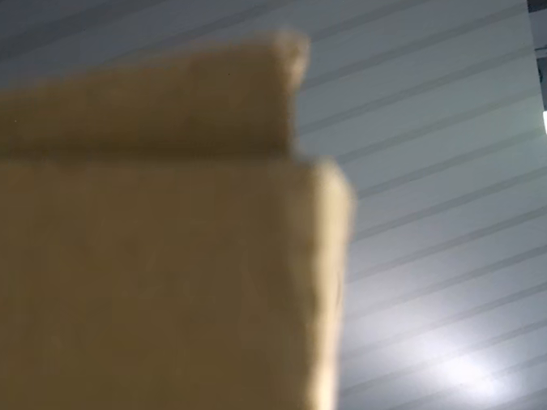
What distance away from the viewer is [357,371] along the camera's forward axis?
3.033ft

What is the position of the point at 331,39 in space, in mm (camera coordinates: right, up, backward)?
(69, 217, -847)

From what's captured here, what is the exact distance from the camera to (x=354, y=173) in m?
0.883

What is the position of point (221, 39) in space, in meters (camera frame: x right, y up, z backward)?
(-0.079, 0.217, -0.795)

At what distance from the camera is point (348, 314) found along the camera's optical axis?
2.976ft

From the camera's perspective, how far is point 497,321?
99.3cm

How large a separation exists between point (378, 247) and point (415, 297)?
9.9 cm

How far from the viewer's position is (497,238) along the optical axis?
38.32 inches

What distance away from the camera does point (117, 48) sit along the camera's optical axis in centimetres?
74.8

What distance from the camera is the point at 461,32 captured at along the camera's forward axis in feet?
2.985

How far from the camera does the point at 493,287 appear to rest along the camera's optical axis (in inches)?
38.68

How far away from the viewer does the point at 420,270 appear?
3.078 feet

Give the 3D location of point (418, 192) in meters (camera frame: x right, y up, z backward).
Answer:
(0.200, 0.014, -0.921)
